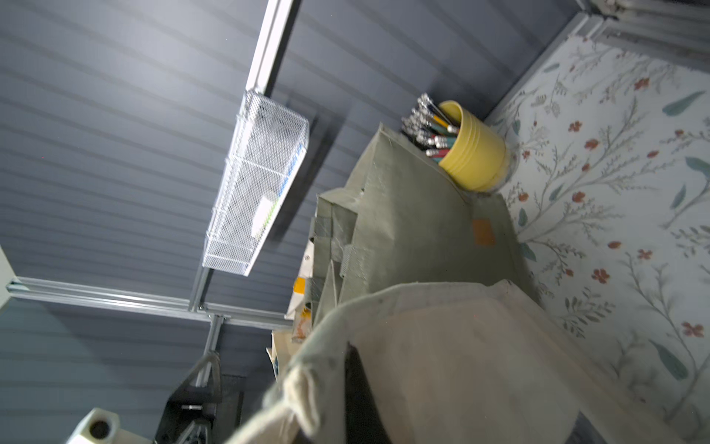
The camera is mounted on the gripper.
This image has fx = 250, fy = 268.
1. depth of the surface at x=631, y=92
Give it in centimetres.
The camera is 33.6 centimetres from the surface at x=631, y=92.
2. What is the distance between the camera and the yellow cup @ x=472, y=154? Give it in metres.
0.402 metres.
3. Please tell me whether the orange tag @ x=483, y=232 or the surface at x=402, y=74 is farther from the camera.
The surface at x=402, y=74 lies farther out.
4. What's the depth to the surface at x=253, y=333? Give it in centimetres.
About 101.1 centimetres from the camera.
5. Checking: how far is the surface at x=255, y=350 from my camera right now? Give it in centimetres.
97.5 centimetres from the camera.
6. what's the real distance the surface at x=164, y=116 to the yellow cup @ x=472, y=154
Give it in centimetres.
It comes to 56.2 centimetres.
